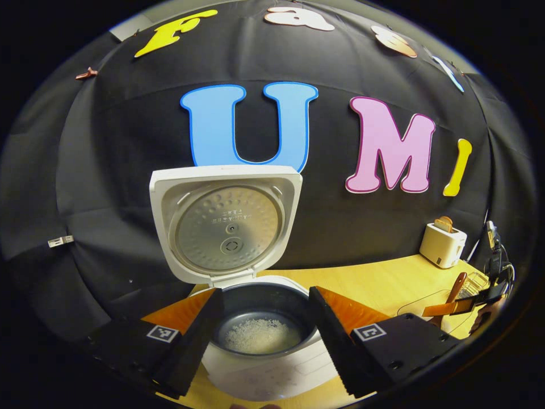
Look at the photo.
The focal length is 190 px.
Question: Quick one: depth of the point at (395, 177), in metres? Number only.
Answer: 0.457

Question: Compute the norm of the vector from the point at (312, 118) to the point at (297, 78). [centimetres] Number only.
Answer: 13.1

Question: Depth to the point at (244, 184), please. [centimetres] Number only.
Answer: 27.2

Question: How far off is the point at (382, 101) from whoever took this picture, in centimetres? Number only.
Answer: 36.5

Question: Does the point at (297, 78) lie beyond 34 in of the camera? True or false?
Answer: False

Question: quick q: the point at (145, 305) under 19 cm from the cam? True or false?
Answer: False

